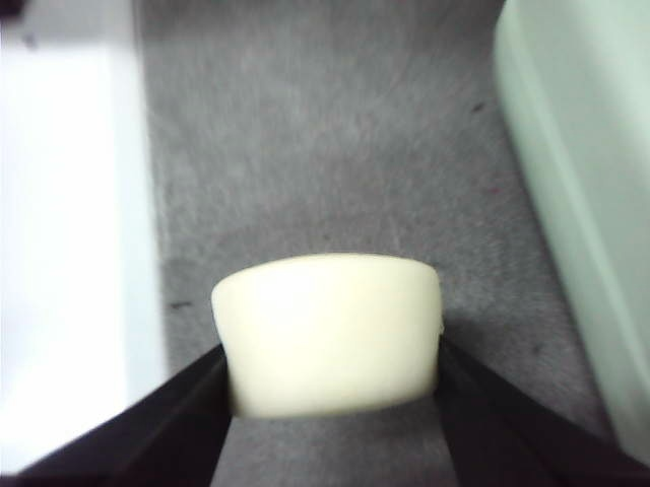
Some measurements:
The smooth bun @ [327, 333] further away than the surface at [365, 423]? Nope.
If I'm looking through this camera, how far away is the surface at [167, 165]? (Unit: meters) Around 0.20 m.
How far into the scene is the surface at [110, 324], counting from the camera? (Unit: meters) Around 0.18 m.
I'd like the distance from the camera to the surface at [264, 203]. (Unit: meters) Around 0.20 m.
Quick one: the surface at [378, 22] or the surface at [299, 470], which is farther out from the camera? The surface at [378, 22].
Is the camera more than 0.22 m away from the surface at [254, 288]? Nope.
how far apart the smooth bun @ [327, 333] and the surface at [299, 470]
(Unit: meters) Around 0.09 m.
